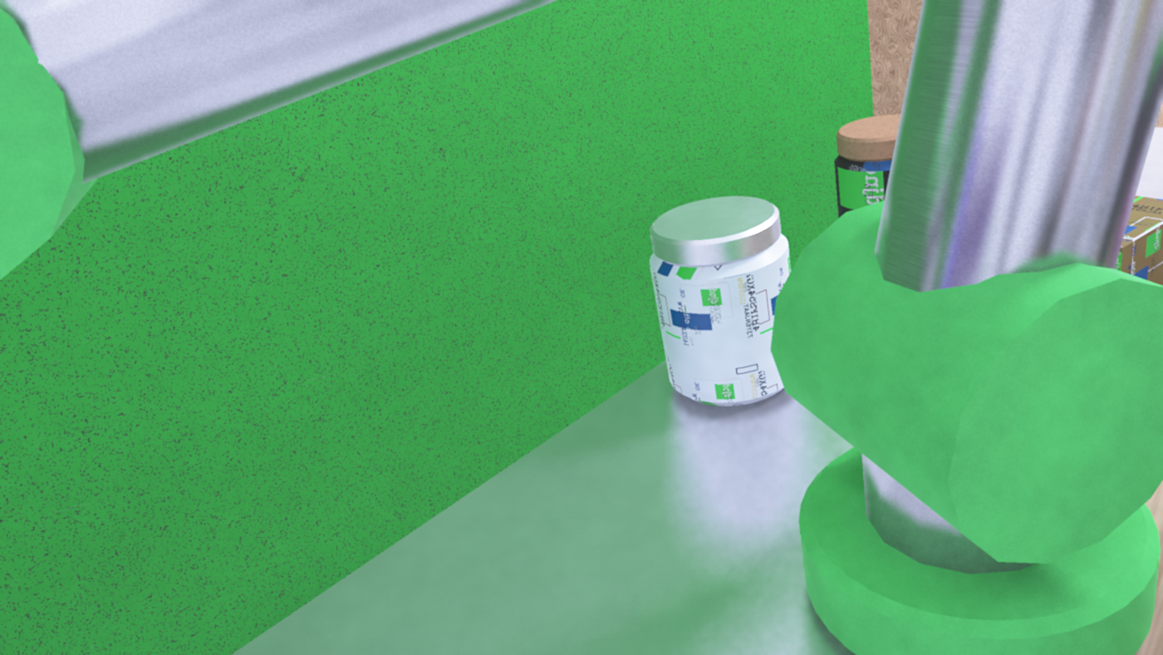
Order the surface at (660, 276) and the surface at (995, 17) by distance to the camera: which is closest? surface at (995, 17)
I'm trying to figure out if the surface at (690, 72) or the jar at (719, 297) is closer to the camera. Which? jar at (719, 297)
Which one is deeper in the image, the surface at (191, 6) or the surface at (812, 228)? surface at (812, 228)
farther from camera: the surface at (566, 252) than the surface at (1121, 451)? Yes.
